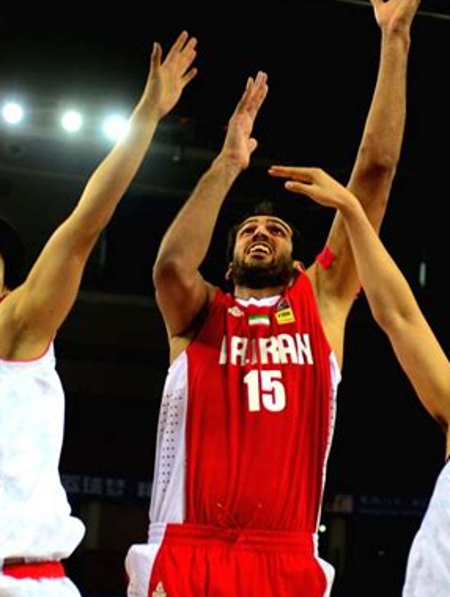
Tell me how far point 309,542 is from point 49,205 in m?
14.2

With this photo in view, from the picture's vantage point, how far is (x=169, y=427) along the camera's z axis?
4535 mm

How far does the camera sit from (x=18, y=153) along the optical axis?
17.6 metres

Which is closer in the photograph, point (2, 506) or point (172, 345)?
point (2, 506)

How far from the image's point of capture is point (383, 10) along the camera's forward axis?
4984mm

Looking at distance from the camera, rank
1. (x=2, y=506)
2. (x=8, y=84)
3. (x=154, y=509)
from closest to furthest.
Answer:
(x=2, y=506)
(x=154, y=509)
(x=8, y=84)

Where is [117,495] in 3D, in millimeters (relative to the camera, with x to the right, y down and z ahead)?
(-1531, 2794, 18193)

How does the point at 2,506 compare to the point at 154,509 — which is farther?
the point at 154,509

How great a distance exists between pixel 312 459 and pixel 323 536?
16.3m

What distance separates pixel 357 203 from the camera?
4.38 m

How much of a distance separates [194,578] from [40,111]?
43.4ft

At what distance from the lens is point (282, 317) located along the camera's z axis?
4675 millimetres

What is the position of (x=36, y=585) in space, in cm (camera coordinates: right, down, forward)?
(-55, 83, 372)

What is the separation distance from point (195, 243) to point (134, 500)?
14.2 m

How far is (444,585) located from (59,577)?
3.81 ft

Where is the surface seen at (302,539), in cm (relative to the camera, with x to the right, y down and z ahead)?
(27, 83, 439)

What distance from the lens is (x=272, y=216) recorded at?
4.86 m

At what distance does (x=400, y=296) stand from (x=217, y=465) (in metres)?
0.85

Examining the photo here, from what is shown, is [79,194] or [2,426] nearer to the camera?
[2,426]

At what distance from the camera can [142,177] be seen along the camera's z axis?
59.0 feet

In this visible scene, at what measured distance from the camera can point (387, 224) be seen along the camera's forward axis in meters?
18.7

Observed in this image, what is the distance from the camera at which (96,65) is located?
17564mm

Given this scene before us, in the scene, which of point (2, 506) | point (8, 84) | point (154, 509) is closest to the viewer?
point (2, 506)
